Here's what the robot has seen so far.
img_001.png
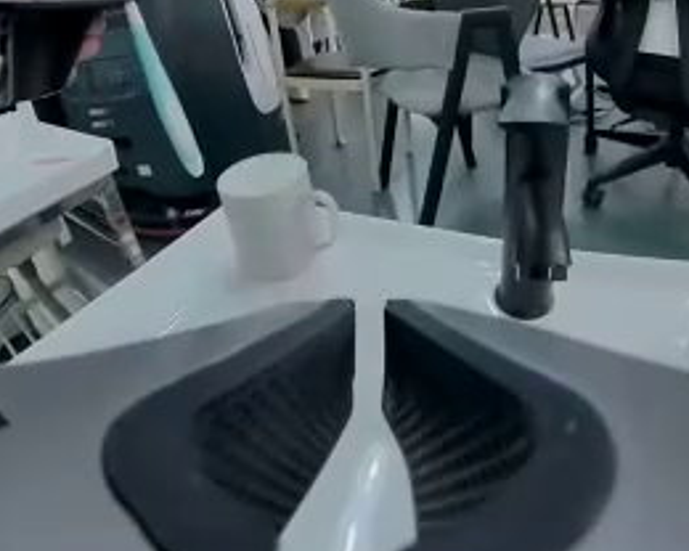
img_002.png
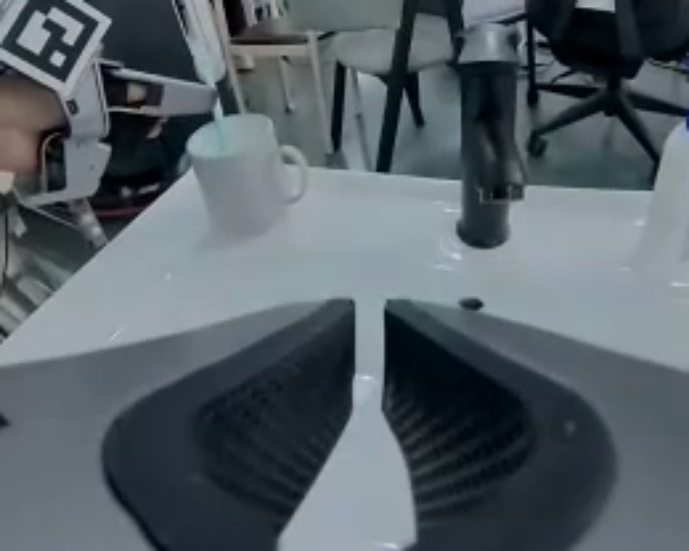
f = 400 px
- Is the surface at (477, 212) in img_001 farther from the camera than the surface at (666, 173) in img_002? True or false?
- true
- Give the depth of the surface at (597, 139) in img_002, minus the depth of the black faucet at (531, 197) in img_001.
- 36.4 in
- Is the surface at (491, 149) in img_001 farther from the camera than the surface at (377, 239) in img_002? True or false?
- true
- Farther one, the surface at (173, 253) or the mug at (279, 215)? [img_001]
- the surface at (173, 253)
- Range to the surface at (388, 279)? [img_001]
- 13.9 in
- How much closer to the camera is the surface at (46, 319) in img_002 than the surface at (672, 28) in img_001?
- 10.6 in
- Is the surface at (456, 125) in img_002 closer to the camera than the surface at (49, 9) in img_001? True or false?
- false
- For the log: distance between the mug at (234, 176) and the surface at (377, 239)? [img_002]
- 5.3 in
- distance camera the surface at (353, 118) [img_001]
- 75.0 in
